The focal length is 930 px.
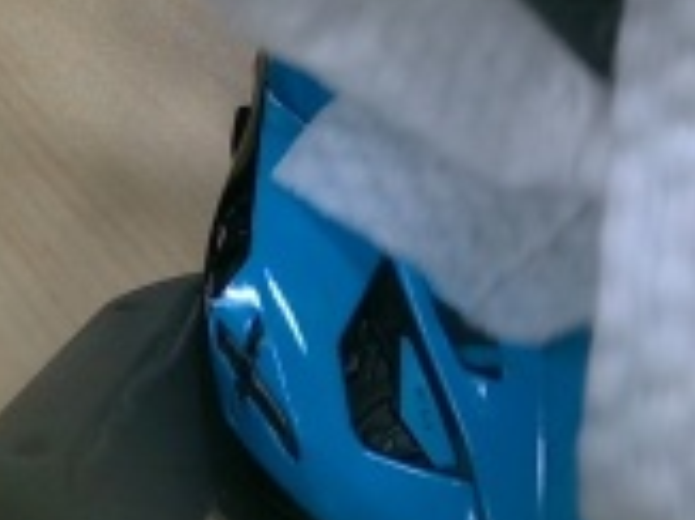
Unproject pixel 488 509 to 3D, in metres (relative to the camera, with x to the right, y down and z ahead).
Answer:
(0.011, 0.020, 0.074)

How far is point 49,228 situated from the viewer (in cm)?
12.7

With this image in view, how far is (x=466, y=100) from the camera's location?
0.071 m

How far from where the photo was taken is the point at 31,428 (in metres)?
0.067

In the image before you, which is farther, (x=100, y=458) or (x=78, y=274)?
(x=78, y=274)

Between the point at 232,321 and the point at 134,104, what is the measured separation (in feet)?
0.213

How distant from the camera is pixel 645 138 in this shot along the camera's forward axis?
0.199 feet

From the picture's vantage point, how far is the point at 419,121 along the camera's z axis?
2.88 inches

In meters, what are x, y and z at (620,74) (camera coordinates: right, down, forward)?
(0.019, -0.013, 0.062)

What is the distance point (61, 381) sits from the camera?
0.240ft

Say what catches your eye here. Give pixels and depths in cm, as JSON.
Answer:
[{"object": "blue toy car", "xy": [398, 390], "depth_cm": 7.7}]

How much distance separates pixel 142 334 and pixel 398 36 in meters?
0.032

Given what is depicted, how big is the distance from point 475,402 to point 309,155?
26mm

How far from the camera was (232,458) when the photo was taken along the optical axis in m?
0.084

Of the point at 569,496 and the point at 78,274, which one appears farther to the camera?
the point at 78,274

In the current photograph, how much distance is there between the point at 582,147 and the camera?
0.218 ft

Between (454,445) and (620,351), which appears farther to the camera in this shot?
(454,445)
